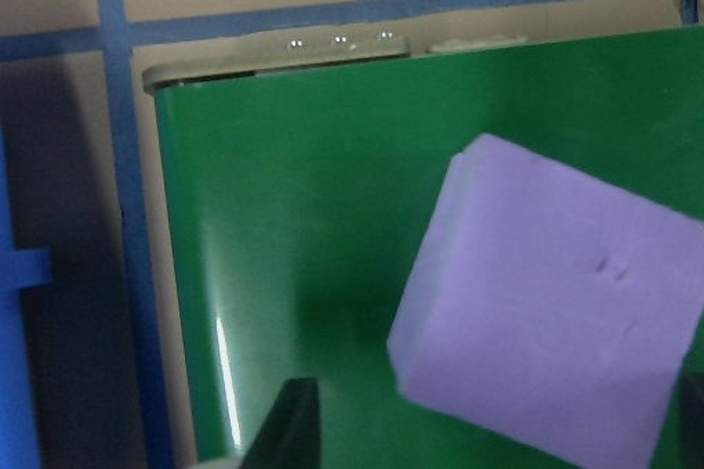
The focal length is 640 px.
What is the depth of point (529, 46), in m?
0.201
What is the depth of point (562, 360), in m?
0.142
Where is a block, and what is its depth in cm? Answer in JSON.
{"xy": [559, 326], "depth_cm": 14.2}
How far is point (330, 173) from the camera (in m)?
0.192
